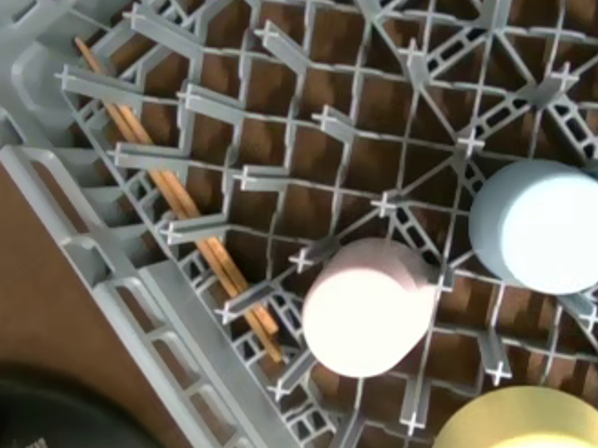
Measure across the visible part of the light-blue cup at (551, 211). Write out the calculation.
Actual size: about 6.0 cm
Edge pixels: (529, 288), (565, 166)
Size in the image = sqrt((565 - 529)^2 + (288 - 166)^2) = 127 px
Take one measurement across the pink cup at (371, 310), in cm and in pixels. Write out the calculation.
Actual size: about 6.2 cm
Edge pixels: (325, 264), (411, 351)
Size in the image = sqrt((411 - 325)^2 + (351 - 264)^2) = 122 px
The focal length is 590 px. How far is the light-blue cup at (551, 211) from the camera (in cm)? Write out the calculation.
Distance = focal length * actual size / size in the image = 590 * 6.0 / 127 = 27.9 cm
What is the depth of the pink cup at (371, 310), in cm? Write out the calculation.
Distance = focal length * actual size / size in the image = 590 * 6.2 / 122 = 30.0 cm
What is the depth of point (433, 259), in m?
0.39
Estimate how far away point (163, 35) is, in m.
0.36
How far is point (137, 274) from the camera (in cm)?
36.8
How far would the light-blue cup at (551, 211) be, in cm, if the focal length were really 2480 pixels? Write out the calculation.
Distance = focal length * actual size / size in the image = 2480 * 6.0 / 127 = 117.2 cm
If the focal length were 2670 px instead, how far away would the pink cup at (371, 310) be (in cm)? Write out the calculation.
Distance = focal length * actual size / size in the image = 2670 * 6.2 / 122 = 135.7 cm
